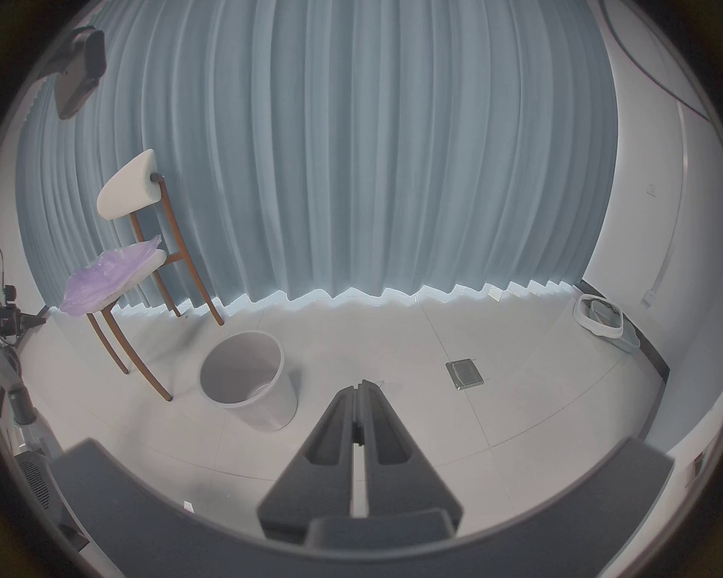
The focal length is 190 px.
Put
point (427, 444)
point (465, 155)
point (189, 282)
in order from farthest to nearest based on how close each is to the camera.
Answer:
point (189, 282)
point (465, 155)
point (427, 444)

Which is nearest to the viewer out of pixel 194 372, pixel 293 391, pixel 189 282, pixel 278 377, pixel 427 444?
pixel 278 377

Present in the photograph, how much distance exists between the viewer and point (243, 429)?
0.452m

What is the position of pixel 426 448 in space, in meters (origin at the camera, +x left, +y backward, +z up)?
(-0.178, -0.424, -0.432)

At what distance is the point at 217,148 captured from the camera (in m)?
0.510

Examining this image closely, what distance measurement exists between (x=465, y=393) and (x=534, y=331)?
0.566 m

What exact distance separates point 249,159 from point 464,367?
1.142m

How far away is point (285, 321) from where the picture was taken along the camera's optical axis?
856 millimetres

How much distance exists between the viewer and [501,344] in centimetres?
71.1

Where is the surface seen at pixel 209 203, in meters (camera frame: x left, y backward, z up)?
(0.649, -0.663, 0.368)

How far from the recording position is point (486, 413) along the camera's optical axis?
0.484 meters

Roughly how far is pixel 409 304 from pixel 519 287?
0.805 metres

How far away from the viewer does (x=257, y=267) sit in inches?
33.19

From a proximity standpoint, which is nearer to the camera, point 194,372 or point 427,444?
point 427,444

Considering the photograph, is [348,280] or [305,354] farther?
[348,280]

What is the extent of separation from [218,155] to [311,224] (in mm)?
465

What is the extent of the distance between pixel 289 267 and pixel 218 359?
49.0 centimetres

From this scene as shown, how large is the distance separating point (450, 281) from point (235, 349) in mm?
969

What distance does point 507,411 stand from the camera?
0.476 m

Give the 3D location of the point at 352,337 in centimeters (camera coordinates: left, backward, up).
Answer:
(3.5, -78.0, -19.5)

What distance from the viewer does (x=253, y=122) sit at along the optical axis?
54.8 centimetres

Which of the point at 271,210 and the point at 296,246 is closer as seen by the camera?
the point at 271,210

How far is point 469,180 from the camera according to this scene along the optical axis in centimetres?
69.8
